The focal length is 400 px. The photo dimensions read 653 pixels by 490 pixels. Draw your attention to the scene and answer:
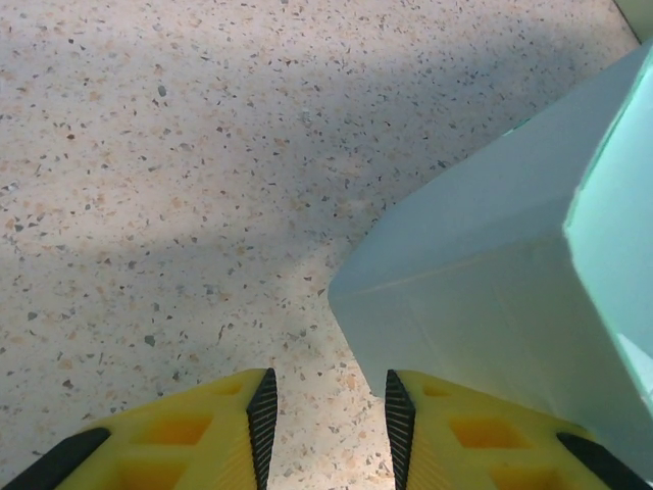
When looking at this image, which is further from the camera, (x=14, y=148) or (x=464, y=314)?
(x=14, y=148)

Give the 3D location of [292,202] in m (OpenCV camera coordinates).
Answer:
(-0.015, -0.018, 0.173)

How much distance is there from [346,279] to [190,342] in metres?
0.062

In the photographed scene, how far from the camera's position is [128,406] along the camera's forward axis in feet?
0.439

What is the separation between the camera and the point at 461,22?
0.785 ft

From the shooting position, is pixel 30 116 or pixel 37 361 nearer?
pixel 37 361

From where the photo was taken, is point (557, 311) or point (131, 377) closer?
point (557, 311)

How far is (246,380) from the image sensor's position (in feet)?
0.267

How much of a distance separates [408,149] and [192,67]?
109 mm

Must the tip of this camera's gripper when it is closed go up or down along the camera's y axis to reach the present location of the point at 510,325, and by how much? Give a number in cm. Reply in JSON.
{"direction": "up", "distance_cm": 2.0}

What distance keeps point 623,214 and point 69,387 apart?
0.516 feet

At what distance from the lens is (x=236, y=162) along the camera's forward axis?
17.1cm

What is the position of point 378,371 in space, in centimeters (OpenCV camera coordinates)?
(1.8, 4.5, 14.0)

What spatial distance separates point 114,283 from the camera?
14.4cm

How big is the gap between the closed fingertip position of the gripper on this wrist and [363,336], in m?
0.047

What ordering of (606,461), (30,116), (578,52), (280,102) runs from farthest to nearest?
(578,52), (280,102), (30,116), (606,461)

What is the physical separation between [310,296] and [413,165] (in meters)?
0.086

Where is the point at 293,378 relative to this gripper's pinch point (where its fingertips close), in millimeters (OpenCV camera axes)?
(-14, 17, 59)

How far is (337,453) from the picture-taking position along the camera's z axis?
14.8cm

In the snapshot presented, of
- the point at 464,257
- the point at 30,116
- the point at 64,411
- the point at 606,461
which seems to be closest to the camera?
the point at 606,461

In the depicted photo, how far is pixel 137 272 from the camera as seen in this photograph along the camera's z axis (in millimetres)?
147

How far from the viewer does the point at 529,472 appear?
5.6 cm

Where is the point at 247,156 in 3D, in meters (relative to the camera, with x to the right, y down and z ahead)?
(-0.034, -0.038, 0.173)

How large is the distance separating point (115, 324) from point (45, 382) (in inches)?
1.06

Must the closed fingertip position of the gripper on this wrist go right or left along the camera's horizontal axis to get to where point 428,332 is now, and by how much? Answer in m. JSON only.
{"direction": "right", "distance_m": 0.024}

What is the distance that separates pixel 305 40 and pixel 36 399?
191mm

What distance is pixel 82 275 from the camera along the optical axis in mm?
141
